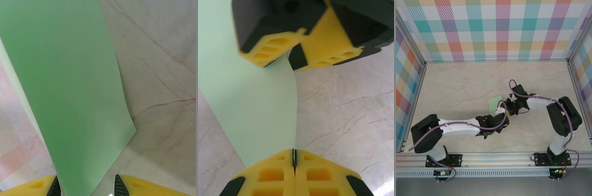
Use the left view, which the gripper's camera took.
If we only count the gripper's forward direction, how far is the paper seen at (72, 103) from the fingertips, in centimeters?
about 1.2 cm

